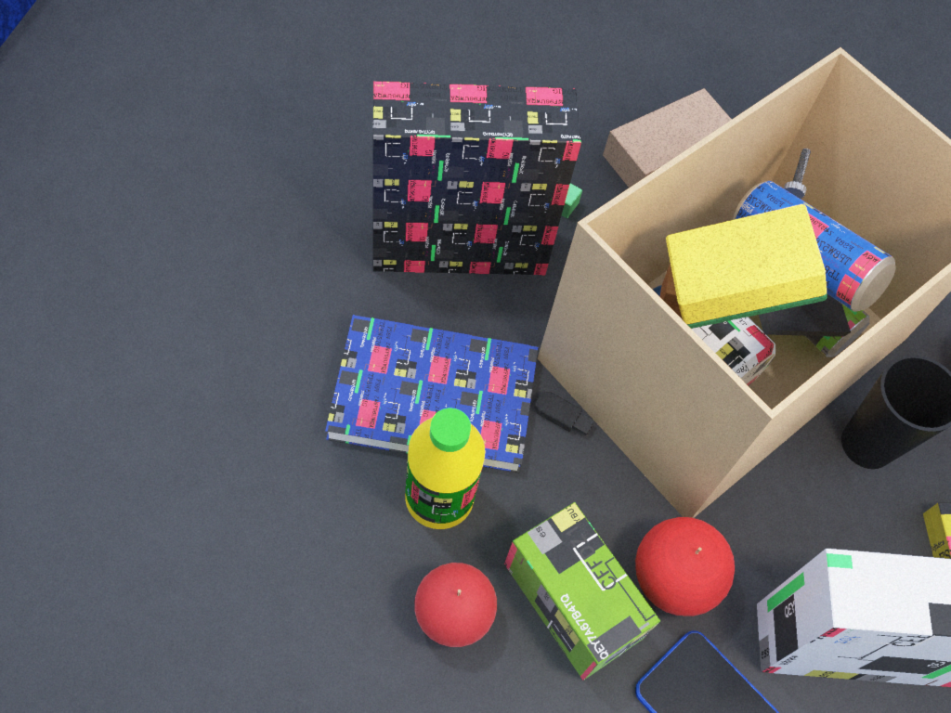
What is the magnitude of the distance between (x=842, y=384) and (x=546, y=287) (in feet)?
0.929

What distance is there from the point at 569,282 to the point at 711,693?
34.6 centimetres

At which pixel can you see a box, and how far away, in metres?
[662, 136], 1.070 metres

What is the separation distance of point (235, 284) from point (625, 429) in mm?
383

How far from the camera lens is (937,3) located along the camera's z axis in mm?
1248

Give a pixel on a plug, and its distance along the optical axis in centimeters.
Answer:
(562, 413), 94.9 centimeters

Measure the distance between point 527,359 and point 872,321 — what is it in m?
0.345

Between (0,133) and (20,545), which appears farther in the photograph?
(0,133)

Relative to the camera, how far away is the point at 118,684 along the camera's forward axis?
82.4cm

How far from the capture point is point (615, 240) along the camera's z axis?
86.6cm

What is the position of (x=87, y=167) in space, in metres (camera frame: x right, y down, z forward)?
(-0.378, -0.184, 1.041)

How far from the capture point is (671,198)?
2.893 ft

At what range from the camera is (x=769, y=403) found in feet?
3.221

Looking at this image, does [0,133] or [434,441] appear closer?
[434,441]

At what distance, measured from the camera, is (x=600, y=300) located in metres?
0.830

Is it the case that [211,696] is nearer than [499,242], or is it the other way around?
[211,696]

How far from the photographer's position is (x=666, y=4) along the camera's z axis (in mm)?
1210

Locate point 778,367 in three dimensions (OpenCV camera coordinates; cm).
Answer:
(28.4, 1.0, 100.0)

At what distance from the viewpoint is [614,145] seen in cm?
107.2
